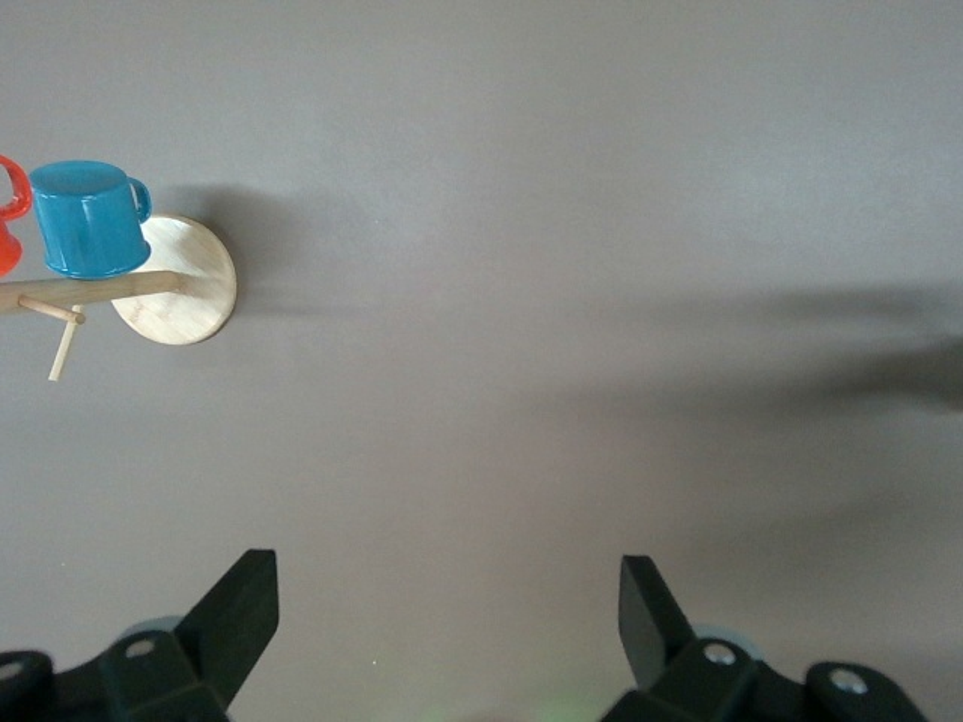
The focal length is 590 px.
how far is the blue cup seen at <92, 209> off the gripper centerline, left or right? About 28.1cm left.
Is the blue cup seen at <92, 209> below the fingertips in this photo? No.
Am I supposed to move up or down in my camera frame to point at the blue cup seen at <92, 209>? Up from the camera's view.
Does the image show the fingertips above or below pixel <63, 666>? In the image, the fingertips are above pixel <63, 666>.
